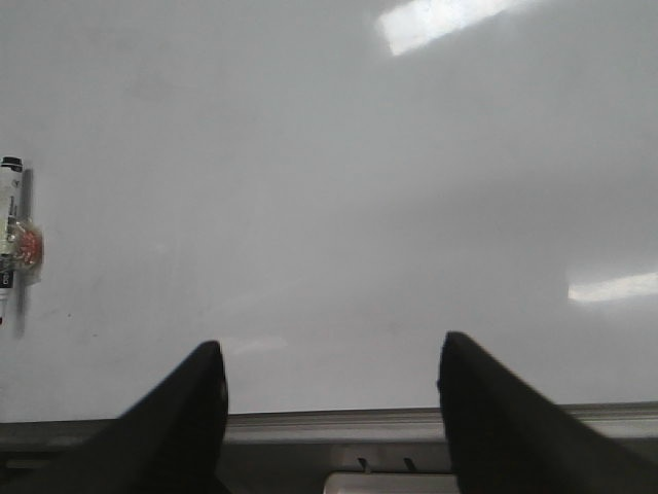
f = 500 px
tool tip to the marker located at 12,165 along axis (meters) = 0.329
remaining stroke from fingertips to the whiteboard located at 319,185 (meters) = 0.224
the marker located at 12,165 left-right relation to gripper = left
